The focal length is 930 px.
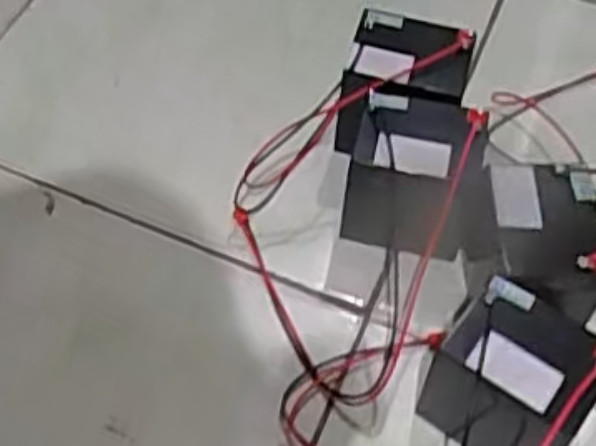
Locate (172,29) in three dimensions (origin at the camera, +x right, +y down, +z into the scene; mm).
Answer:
(-129, -200, 941)

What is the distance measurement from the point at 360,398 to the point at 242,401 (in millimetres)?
80

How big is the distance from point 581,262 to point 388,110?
171 mm

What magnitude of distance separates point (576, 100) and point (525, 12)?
0.109 meters

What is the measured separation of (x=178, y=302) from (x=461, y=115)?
0.805ft

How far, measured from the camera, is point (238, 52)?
92.2 cm

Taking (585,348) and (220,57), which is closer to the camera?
(585,348)

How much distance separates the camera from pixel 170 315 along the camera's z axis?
680mm

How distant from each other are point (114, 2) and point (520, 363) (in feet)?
1.933

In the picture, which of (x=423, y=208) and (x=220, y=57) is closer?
(x=423, y=208)

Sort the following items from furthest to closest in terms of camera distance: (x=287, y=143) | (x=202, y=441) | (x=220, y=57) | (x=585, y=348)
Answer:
1. (x=220, y=57)
2. (x=287, y=143)
3. (x=202, y=441)
4. (x=585, y=348)

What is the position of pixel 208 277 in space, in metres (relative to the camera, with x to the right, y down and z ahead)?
(-0.067, 0.040, 0.699)

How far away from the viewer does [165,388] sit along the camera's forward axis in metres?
0.648

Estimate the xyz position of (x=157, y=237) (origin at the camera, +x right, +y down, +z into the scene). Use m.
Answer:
(-0.108, 0.011, 0.711)

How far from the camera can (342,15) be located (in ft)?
2.948

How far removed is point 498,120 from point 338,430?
0.308m

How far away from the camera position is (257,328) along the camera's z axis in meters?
0.675

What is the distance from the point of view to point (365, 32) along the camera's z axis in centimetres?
69.5

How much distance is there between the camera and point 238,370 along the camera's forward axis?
2.149ft

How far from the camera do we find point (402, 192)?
66.5cm

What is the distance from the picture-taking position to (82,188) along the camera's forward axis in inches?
28.64

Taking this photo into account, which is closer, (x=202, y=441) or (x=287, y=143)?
(x=202, y=441)

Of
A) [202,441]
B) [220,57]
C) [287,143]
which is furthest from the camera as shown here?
[220,57]
